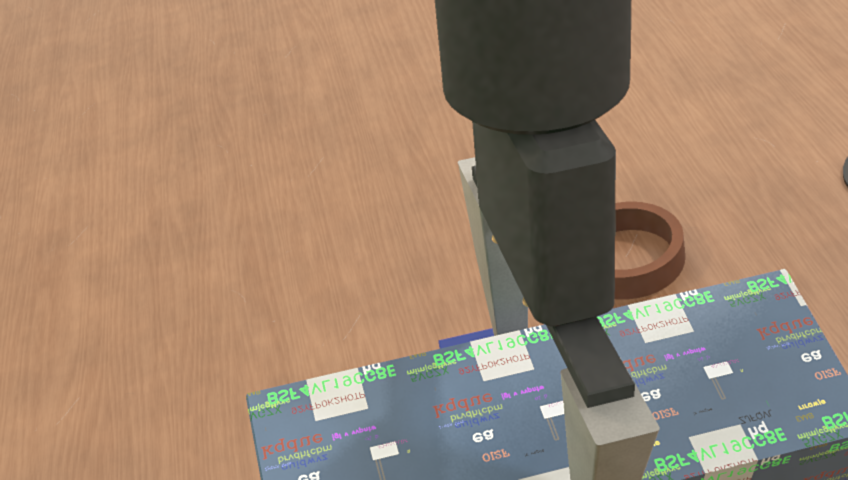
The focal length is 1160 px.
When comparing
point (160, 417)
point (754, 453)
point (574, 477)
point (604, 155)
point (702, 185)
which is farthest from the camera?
point (702, 185)

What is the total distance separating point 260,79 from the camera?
1308 mm

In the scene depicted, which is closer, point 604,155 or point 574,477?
point 604,155

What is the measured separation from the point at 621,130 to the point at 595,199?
796 mm

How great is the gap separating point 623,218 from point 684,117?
0.17 metres

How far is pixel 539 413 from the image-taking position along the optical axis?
0.40 m

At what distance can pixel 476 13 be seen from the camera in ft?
0.97

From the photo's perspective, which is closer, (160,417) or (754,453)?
(754,453)

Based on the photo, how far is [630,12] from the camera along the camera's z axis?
31.1 centimetres

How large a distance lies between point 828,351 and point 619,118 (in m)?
0.71

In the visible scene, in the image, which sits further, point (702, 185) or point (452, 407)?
point (702, 185)

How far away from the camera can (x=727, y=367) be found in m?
0.41

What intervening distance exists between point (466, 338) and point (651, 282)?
173mm

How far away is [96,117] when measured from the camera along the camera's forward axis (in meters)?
1.32

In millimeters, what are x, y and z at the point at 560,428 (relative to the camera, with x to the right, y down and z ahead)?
(47, 65, 397)

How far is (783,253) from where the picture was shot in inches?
36.39

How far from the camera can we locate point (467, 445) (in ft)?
1.29

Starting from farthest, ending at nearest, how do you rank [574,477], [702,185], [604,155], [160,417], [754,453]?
[702,185], [160,417], [754,453], [574,477], [604,155]

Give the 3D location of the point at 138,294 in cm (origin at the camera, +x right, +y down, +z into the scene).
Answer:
(-26.0, 5.0, 105.5)

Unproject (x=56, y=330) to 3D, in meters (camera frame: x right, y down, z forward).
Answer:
(-0.330, 0.081, 1.040)

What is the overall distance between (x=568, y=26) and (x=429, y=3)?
3.585ft

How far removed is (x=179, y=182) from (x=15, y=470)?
0.37 meters

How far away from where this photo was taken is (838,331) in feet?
2.79
